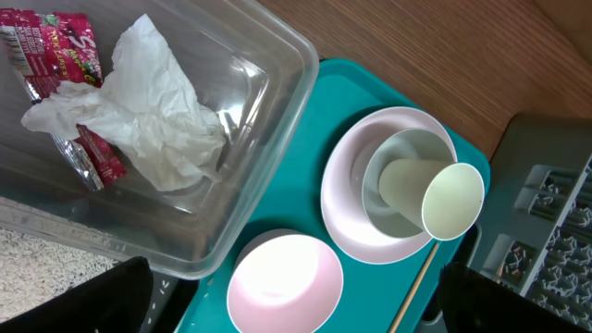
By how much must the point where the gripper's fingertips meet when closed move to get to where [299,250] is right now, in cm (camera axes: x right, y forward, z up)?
(0.3, 23.0, -5.6)

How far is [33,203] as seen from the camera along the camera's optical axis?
0.231 m

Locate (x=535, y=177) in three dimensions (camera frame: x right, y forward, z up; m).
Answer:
(0.293, 0.366, -0.012)

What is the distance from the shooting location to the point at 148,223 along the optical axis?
277 millimetres

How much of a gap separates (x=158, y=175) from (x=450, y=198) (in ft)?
0.886

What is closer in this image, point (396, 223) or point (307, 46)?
point (307, 46)

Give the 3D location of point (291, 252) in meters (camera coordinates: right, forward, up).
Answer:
(-0.006, 0.327, -0.093)

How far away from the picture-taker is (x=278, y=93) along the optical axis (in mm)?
300

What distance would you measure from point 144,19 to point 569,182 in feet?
1.504

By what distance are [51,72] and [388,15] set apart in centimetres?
32.1

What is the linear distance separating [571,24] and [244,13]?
1.543 feet

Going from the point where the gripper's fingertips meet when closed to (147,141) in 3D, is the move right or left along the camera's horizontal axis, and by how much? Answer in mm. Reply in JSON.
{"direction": "left", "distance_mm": 119}

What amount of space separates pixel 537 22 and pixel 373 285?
0.420 metres

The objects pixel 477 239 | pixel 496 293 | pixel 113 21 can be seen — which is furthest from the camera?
pixel 477 239

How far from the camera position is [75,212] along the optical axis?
237 mm

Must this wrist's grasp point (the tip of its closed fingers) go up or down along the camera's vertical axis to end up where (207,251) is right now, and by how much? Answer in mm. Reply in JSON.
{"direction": "down", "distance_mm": 27}

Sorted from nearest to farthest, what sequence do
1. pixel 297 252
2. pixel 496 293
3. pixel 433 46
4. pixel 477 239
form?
pixel 496 293 → pixel 297 252 → pixel 433 46 → pixel 477 239

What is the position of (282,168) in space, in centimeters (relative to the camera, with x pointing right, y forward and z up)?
(-1.6, 32.2, -0.1)

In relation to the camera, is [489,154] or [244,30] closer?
[244,30]

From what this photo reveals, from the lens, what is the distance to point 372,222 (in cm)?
32.1

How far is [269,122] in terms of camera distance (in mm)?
300

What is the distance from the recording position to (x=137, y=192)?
0.279 m

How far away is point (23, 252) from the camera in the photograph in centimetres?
25.8

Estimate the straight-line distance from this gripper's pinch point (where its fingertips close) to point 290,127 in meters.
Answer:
0.133

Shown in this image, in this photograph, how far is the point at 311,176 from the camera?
1.098 feet

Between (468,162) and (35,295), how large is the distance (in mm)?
500

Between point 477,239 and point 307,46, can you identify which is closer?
point 307,46
